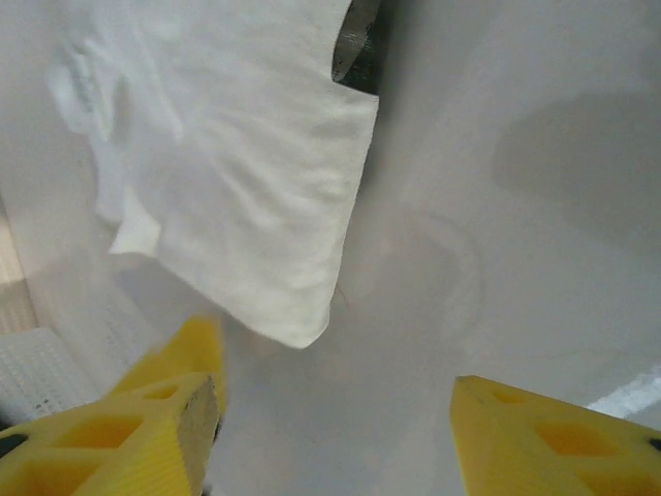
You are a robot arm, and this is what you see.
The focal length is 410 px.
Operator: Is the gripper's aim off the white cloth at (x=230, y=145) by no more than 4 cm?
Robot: no
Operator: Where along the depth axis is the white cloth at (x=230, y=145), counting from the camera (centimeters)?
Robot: 13.7 cm
